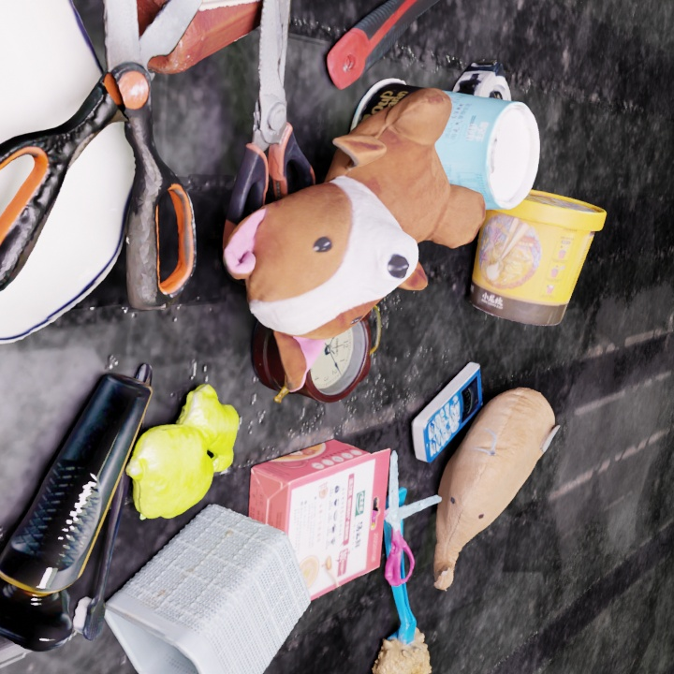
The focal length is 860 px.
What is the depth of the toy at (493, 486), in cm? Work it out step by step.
Opposite edges: (552, 408), (434, 586)
Physical size ≈ 21.8 cm
Size in the image = √((552 − 434)² + (586 − 408)²) = 214 px
Distance from the camera = focal length × physical size / size in the image = 860 × 21.8 / 214 = 87.6 cm
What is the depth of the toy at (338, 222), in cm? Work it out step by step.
Opposite edges: (229, 274), (449, 96)
Physical size ≈ 18.8 cm
Size in the image = √((449 − 229)² + (274 − 96)²) = 283 px
Distance from the camera = focal length × physical size / size in the image = 860 × 18.8 / 283 = 57.1 cm
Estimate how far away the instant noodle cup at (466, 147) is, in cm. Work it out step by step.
Opposite edges: (372, 86), (534, 184)
Physical size ≈ 14.8 cm
Size in the image = √((534 − 372)² + (184 − 86)²) = 189 px
Distance from the camera = focal length × physical size / size in the image = 860 × 14.8 / 189 = 67.3 cm
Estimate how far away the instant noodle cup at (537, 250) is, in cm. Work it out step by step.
Opposite edges: (555, 194), (505, 319)
Physical size ≈ 13.1 cm
Size in the image = √((555 − 505)² + (319 − 194)²) = 135 px
Distance from the camera = focal length × physical size / size in the image = 860 × 13.1 / 135 = 83.5 cm
